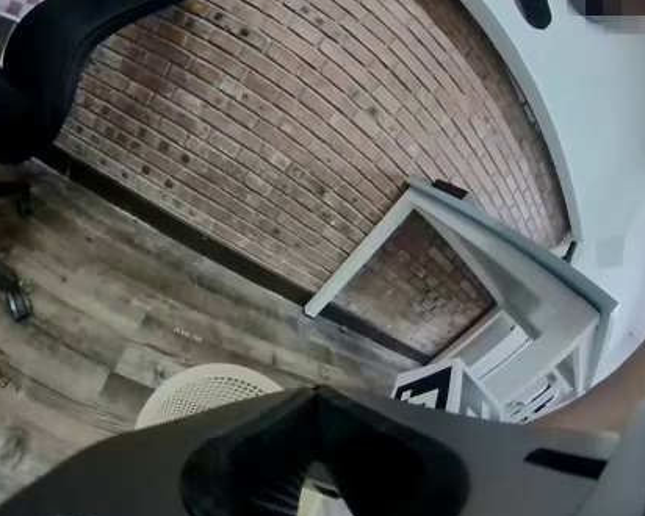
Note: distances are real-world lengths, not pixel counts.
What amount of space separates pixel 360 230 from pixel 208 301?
65.8 cm

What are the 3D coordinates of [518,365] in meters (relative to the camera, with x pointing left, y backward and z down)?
(-1.459, -1.365, 0.766)

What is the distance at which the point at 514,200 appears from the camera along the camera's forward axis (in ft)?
3.42

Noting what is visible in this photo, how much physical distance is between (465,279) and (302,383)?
1.06 meters

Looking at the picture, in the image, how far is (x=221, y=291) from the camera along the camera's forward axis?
2.743 feet

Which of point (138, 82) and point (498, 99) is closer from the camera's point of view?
point (138, 82)

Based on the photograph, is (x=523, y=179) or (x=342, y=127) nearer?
(x=342, y=127)

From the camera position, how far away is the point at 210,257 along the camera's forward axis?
92.3 centimetres

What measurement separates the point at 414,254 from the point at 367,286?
0.905ft

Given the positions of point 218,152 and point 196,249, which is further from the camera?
point 196,249

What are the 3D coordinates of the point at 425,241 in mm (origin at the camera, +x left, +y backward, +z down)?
(-480, -1065, -80)

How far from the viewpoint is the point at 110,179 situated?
0.70 m

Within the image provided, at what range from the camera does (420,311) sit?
130.0 cm

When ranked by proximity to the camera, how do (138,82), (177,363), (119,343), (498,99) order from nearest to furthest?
(119,343) → (177,363) → (138,82) → (498,99)

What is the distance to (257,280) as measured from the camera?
1.01 meters

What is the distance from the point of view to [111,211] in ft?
2.35

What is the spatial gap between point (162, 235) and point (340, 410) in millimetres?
997

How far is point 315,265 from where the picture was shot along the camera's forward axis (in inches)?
40.93

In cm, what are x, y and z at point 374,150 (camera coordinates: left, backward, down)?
(-19.7, -84.4, -40.3)

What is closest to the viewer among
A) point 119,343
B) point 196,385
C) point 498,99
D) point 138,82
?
point 196,385

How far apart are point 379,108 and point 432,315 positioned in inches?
44.86

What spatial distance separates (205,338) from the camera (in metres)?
0.63

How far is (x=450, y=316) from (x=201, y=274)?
55.64 inches
